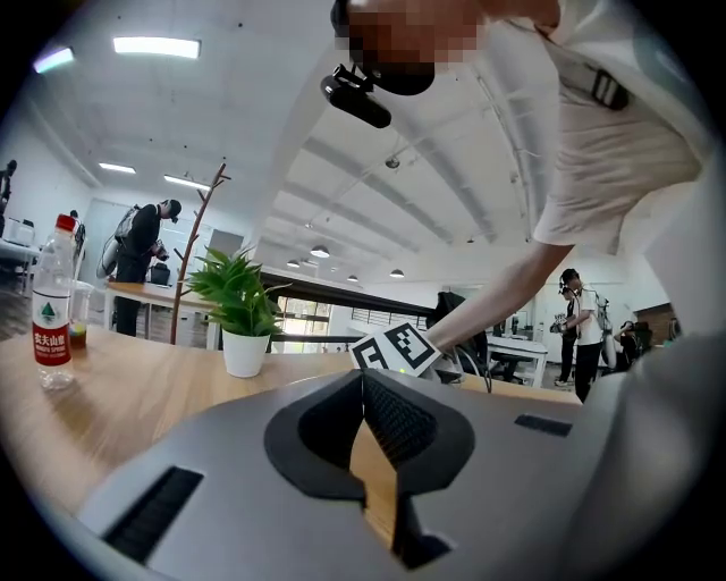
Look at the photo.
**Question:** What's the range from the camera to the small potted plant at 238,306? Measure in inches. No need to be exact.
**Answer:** 12 in from the camera.

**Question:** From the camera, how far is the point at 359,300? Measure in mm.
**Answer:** Roughly 940 mm.

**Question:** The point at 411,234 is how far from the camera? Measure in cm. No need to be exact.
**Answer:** 575 cm from the camera.

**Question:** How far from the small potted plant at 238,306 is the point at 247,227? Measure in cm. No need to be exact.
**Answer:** roughly 531 cm

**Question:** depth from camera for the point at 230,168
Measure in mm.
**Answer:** Close to 3062 mm.

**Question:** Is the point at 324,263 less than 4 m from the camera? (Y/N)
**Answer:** N.

